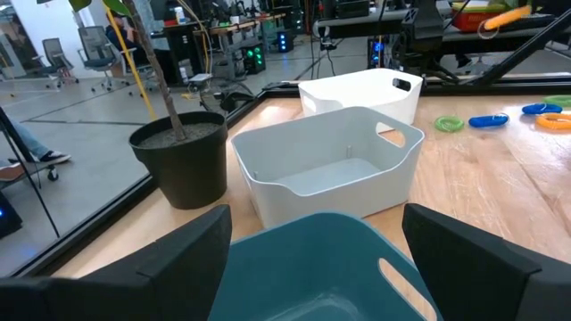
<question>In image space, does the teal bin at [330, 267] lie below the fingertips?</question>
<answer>Yep.</answer>
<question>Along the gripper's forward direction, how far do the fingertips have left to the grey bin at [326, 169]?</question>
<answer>11.7 in along the approach axis.</answer>
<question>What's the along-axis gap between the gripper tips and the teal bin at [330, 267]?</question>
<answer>Roughly 3.6 in.</answer>
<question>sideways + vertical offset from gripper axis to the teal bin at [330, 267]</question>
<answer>Roughly 0.9 in to the right and 4.0 in down.</answer>
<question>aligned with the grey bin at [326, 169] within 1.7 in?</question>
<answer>Nope</answer>
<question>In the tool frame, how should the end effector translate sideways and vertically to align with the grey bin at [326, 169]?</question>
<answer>The sideways and vertical offset from the gripper's axis to the grey bin at [326, 169] is 1.8 in to the right and 3.9 in down.</answer>
